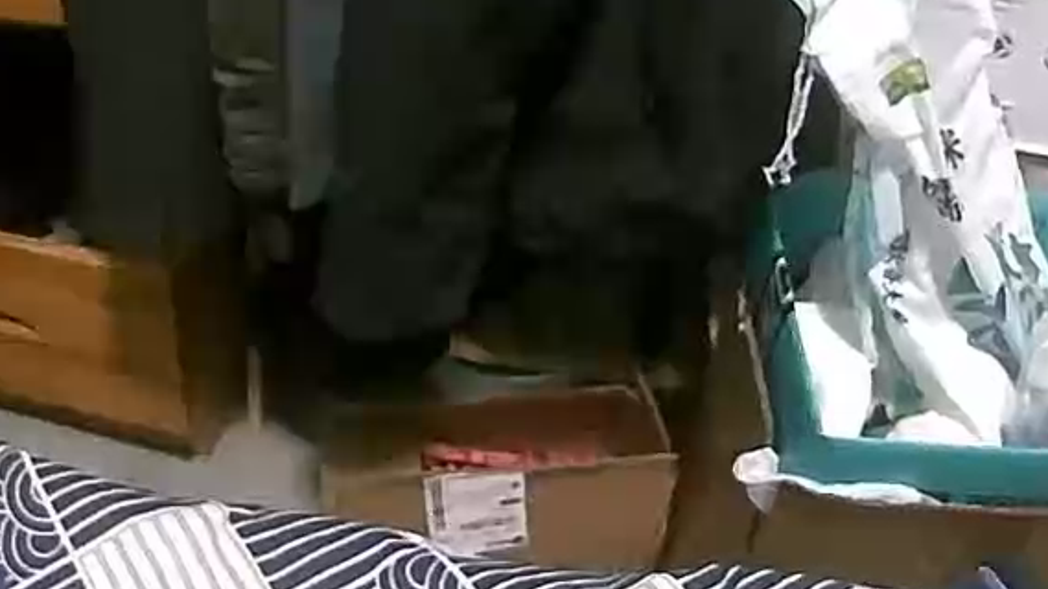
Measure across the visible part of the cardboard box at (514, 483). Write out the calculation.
True size ≈ 27.2 cm
Edges: (321, 498), (677, 472)
Apparent size = √((677 - 321)² + (498 - 472)²) = 357 px
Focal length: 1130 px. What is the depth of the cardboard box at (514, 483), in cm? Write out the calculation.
Depth = focal length · true size / apparent size = 1130 · 27.2 / 357 = 86.1 cm
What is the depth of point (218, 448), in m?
1.030
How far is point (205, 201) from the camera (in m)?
0.737
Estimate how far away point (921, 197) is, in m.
0.634
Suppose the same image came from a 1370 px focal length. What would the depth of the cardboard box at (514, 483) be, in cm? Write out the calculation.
Depth = focal length · true size / apparent size = 1370 · 27.2 / 357 = 104.4 cm
